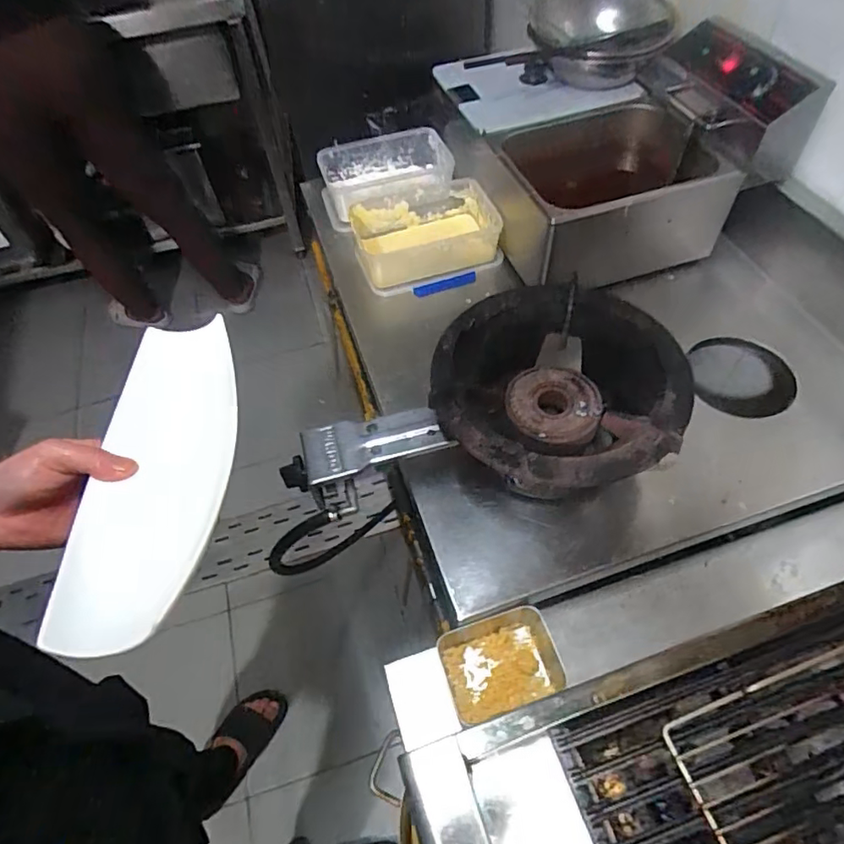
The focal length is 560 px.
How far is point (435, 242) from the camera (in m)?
1.000
